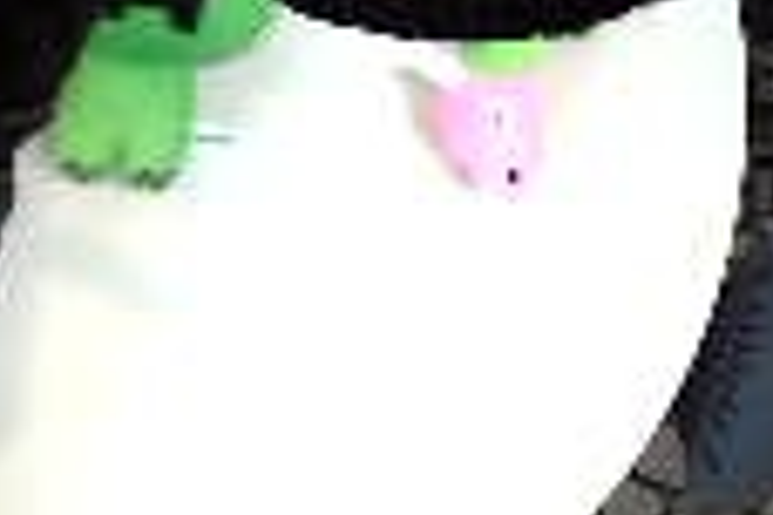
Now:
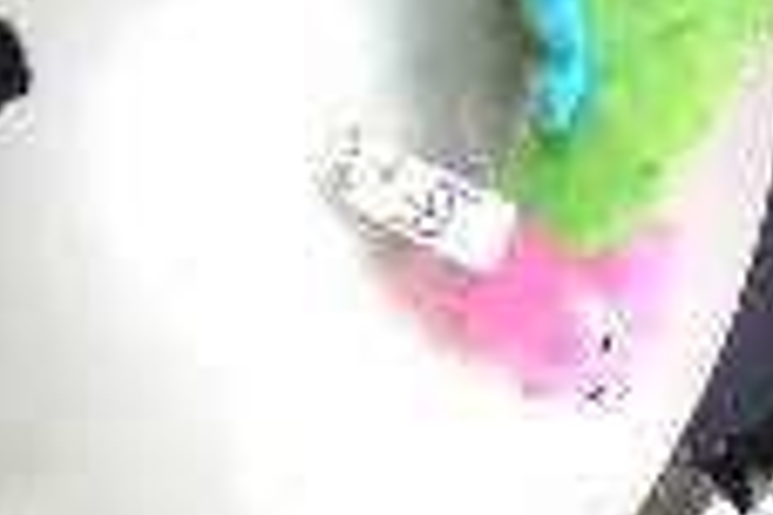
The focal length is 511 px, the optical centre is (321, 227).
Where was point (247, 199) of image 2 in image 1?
[330, 100]
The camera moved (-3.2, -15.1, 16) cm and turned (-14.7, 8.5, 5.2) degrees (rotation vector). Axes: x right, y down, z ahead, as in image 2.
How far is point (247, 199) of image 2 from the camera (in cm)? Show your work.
Same point in image 1: (330, 100)
Lens distortion: small
With the camera's turn undone = (330, 100) rotated by (14.7, -8.5, -5.2) degrees = (231, -51)
Disparity in y = -51 - 199 = -250 px
Pixels from centre = -51 - 227 = -278 px
Depth = (focal length * move down - pixels from centre * move ahead) / disparity = (511 * (-15.1) - (-278) * 16) / (-250) = (-7716.1 - (-4448)) / (-250) = -3268.1 / (-250) = 13.1 cm
